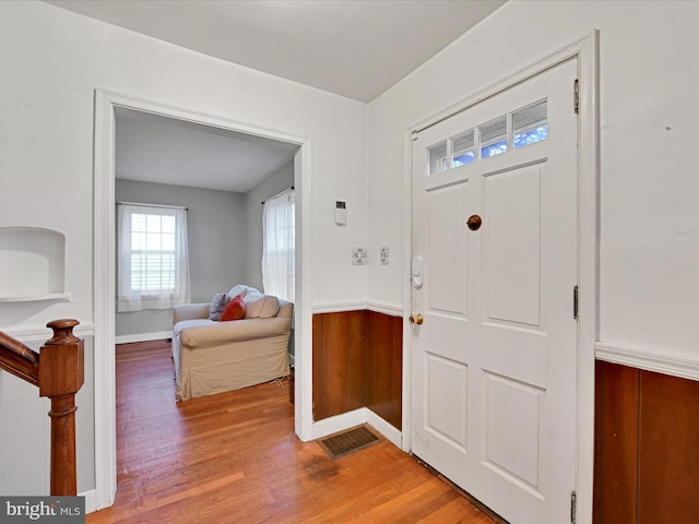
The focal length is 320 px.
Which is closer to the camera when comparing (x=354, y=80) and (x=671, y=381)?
(x=671, y=381)

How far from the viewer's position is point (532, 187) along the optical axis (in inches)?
55.9

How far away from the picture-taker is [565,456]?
1300 mm

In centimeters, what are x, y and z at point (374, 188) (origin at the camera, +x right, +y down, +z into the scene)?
(18, -55, 241)

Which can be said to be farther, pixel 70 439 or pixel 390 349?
pixel 390 349

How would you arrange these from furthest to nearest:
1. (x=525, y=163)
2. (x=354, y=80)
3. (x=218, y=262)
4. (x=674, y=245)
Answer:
1. (x=218, y=262)
2. (x=354, y=80)
3. (x=525, y=163)
4. (x=674, y=245)

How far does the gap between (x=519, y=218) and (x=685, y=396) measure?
0.82 metres

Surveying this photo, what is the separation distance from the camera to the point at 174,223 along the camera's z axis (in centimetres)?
518

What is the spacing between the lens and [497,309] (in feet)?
5.12

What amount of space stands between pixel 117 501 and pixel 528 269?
2335 mm

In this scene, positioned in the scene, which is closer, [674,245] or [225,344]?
[674,245]

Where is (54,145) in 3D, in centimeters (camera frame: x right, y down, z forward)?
(-141, -55, 153)

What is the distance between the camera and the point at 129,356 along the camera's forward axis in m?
4.20

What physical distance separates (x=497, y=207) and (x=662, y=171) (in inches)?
23.0

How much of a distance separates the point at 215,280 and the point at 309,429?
3980mm

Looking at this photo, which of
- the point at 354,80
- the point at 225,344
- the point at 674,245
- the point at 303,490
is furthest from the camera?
the point at 225,344

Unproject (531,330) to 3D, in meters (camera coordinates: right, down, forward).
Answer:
(0.81, 0.30, 1.43)

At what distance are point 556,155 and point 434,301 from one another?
37.5 inches

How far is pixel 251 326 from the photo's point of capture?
10.4 ft

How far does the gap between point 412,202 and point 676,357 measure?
1380 millimetres

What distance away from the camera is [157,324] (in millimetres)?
5117

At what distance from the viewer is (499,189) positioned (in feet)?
5.07

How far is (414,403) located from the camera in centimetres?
205
